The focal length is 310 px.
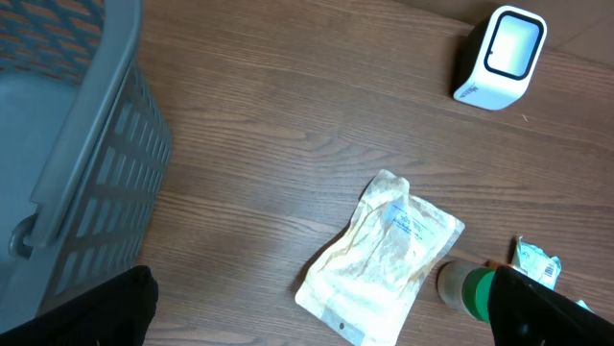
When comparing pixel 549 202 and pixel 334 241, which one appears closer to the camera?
pixel 334 241

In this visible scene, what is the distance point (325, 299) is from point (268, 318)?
0.083 metres

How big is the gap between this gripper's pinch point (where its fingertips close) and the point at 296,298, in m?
0.314

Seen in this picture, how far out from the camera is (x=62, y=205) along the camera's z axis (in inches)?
5.93

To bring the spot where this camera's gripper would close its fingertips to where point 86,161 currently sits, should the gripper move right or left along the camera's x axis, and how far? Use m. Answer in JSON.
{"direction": "left", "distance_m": 0.112}

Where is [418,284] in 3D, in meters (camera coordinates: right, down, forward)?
(0.148, 0.148, 0.415)

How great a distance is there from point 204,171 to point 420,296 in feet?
1.161

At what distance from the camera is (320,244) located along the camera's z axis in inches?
17.20

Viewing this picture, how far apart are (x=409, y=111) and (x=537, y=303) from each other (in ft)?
1.468

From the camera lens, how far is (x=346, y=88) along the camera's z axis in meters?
0.475

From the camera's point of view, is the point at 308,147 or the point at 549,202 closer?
the point at 308,147

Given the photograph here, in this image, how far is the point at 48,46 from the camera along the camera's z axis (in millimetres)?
303

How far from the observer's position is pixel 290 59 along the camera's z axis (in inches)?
18.46

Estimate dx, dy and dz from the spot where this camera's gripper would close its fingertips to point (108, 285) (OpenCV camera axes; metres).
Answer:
(-0.050, -0.005, -0.016)

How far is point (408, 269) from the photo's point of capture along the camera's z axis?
1.354 feet

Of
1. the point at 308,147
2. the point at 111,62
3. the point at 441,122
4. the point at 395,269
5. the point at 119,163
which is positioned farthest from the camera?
the point at 441,122

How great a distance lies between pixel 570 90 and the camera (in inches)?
21.11

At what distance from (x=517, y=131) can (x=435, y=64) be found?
176 mm

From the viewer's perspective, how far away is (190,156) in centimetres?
42.8

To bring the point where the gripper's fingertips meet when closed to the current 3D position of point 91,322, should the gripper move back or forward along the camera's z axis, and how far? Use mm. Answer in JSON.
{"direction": "back", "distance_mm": 25}

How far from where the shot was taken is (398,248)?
1.370ft

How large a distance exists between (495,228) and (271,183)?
0.351 meters

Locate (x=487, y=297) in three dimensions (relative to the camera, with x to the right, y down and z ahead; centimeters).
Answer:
(4.7, 3.2, 8.1)

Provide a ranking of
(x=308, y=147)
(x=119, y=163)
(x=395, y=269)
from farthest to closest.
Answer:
1. (x=308, y=147)
2. (x=395, y=269)
3. (x=119, y=163)

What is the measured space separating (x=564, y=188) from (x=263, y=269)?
1.648 ft

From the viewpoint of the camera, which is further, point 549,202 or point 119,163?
point 549,202

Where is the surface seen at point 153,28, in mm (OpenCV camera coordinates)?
(-224, -210, 445)
